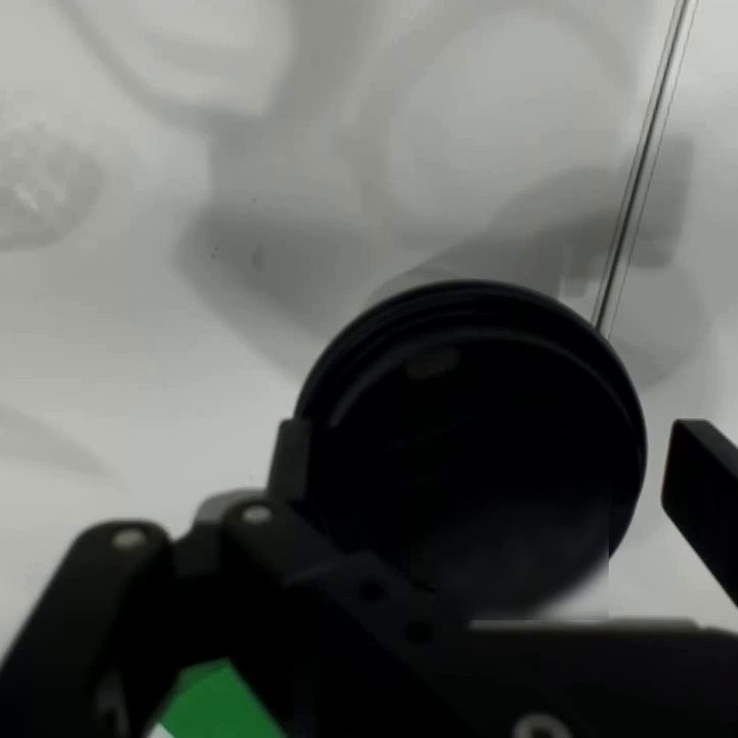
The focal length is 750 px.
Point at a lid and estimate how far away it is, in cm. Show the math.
Pixel: (470, 409)
Opposite edges: (324, 352), (628, 525)
Size in pixels = √((628 − 324)² + (525 − 352)²) = 350 px
Actual size ≈ 7.7 cm
Distance from the camera = focal length × actual size / size in pixels = 750 × 7.7 / 350 = 16.5 cm
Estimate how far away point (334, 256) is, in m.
0.246
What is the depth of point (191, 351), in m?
0.257
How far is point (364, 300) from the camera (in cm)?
25.1
